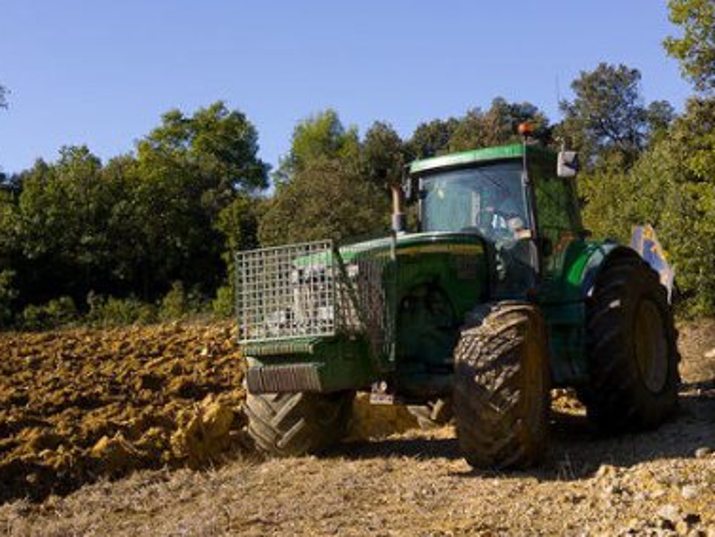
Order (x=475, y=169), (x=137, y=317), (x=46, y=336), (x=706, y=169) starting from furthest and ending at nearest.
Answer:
(x=137, y=317)
(x=46, y=336)
(x=706, y=169)
(x=475, y=169)

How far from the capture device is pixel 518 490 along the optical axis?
635 cm

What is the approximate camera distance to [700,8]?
16.5 meters

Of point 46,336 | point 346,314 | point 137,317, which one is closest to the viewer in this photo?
point 346,314

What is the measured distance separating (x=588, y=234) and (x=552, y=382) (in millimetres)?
2041

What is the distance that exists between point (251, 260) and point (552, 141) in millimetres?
3000

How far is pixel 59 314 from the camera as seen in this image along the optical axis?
27.6 metres

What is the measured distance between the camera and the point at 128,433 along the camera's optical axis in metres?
8.72

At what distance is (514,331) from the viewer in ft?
22.0

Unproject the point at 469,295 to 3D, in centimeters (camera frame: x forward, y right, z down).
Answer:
(786, 89, 21)

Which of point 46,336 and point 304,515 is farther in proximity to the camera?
point 46,336

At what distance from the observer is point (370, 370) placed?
721cm

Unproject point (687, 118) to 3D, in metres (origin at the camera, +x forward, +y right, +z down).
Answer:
(19.44, 6.61, -3.01)

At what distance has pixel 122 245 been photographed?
105 feet

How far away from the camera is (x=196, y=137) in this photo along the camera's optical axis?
56071 mm

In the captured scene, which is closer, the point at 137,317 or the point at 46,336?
the point at 46,336

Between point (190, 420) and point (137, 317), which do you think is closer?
point (190, 420)

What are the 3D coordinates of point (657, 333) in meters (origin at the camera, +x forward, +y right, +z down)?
(9.00, 2.77, 0.60)

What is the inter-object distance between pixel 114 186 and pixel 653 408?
89.3 feet

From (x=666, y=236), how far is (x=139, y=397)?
9.60 m

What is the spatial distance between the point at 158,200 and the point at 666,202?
66.1ft

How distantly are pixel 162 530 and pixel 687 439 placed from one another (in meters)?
4.10

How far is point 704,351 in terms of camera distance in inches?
517
